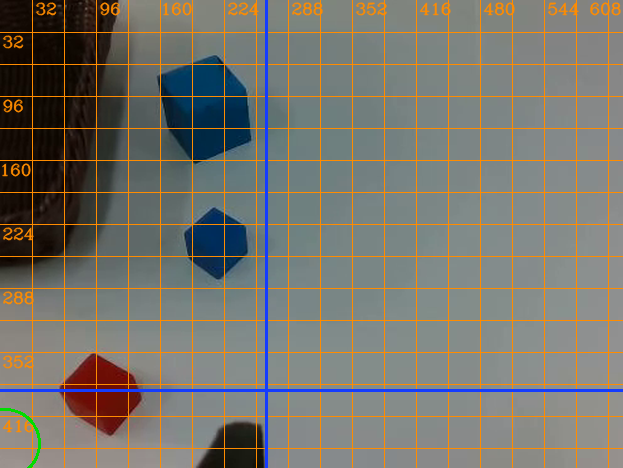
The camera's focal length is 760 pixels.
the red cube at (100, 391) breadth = 4.0cm
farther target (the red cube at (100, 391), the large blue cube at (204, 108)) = The large blue cube
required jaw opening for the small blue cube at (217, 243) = 4.1cm
